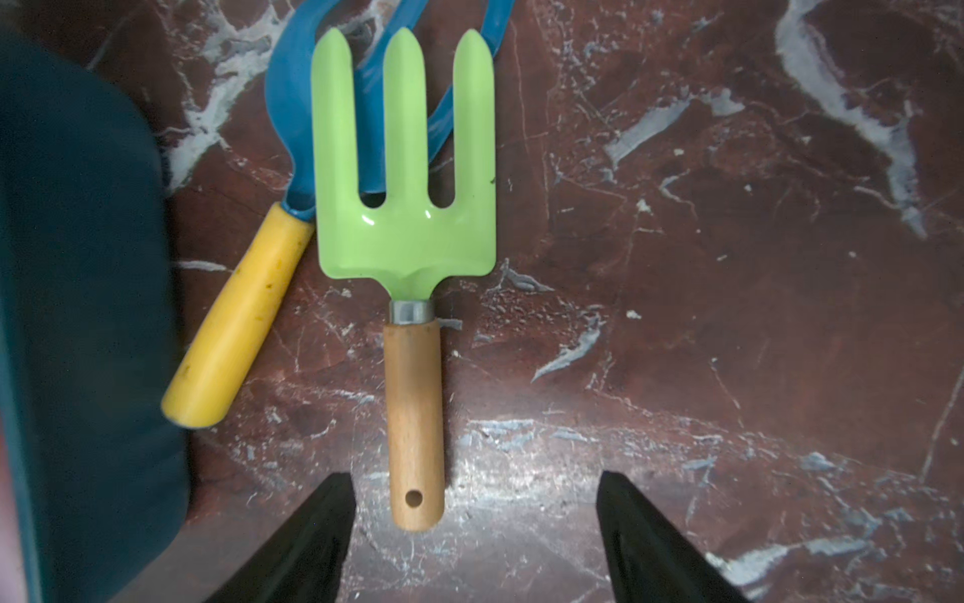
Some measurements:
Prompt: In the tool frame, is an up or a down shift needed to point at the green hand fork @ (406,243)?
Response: It's up.

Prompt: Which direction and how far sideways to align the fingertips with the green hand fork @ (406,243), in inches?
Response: About 1.1 in to the left.

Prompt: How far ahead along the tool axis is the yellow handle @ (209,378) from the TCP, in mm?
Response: The yellow handle @ (209,378): 52 mm.

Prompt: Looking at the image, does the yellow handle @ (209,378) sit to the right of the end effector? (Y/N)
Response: N

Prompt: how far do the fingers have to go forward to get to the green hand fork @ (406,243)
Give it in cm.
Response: Estimated 6.8 cm.

